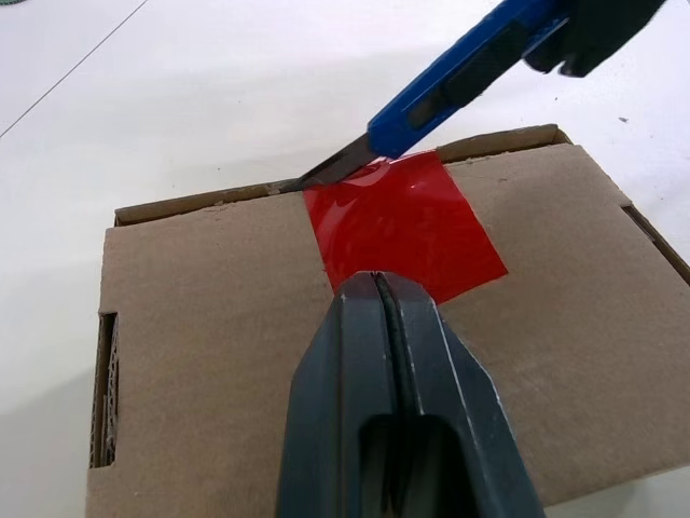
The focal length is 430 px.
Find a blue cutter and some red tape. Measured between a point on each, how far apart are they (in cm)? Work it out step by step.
Blue cutter: at (519, 26), depth ≈ 11.4 cm
Red tape: at (399, 218), depth ≈ 12.4 cm
Gap across the image ≈ 6.0 cm
Depth gap = 12.4 - 11.4 = 1.0 cm
Distance = √(gap across the image² + depth gap²) = √(6.0² + 1.0²) = 6.1 cm
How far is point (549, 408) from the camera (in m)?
0.095
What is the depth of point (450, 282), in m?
0.113
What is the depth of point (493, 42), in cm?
11.6
